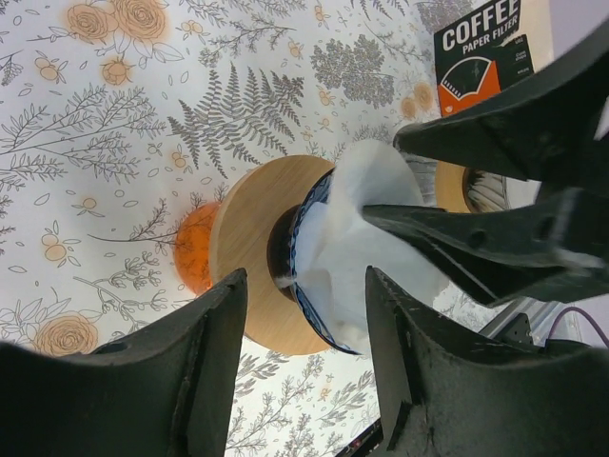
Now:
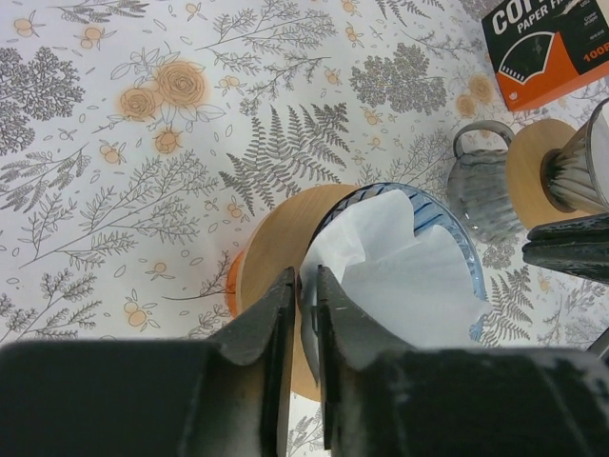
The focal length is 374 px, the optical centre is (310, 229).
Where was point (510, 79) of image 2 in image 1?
[449, 93]
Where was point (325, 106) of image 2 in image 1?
[284, 76]
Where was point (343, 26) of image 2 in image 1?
[313, 3]
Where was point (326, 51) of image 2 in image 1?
[293, 23]
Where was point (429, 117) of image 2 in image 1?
[376, 111]
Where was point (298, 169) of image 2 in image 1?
[248, 132]
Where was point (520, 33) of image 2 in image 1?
[464, 54]
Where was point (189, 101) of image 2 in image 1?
[147, 35]
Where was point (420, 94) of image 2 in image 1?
[371, 87]
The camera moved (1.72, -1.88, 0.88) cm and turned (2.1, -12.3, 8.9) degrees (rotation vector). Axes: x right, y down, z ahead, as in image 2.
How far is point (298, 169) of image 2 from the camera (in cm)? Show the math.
Same point in image 1: (248, 132)
Lens distortion: small
With the camera's turn undone = (248, 132) rotated by (-2.1, 12.3, -8.9) degrees = (316, 152)
Disparity in x = 316 - 298 = 18 px
Pixels from centre = 316 - 310 = 6 px
Depth = (focal length * move right - pixels from centre * move ahead) / disparity = (374 * 1.72 - 6 * 0.88) / 18 = (643.28 - 5.28) / 18 = 638 / 18 = 35.4 cm
